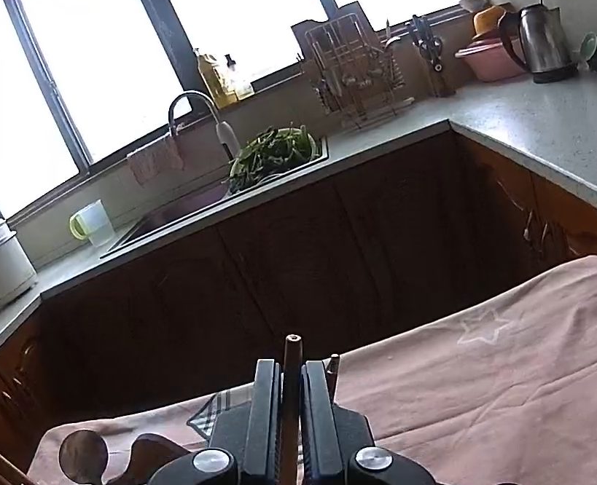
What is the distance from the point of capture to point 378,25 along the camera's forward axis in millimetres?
1446

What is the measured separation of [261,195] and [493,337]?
2.903ft

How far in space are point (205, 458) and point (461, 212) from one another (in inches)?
48.44

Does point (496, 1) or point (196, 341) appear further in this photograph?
point (496, 1)

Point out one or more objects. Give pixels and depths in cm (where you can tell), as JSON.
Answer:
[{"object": "wooden spoon", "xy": [84, 454], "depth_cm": 49.2}, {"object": "kettle", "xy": [541, 41], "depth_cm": 103.1}, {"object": "brown stick-like handle", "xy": [294, 344]}, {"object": "dish rack", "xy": [356, 71], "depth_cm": 143.3}, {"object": "pink cloth", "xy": [567, 384], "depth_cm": 31.3}]

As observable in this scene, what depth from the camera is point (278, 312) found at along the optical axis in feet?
4.463

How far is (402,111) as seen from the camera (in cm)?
146.2

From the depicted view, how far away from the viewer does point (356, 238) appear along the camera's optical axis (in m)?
1.261

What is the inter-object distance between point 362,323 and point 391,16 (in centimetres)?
124.7

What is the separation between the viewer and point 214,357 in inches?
56.20

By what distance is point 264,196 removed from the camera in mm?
1220

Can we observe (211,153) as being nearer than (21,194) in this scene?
Yes

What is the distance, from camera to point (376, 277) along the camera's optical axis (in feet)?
4.275

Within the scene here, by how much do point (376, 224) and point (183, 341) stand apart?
718 mm

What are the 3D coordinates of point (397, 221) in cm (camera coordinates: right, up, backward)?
(27.7, 5.8, -123.5)

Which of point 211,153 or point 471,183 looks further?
point 211,153

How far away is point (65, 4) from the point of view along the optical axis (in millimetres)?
1711

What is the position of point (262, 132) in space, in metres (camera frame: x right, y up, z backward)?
(-0.137, 0.422, -1.678)
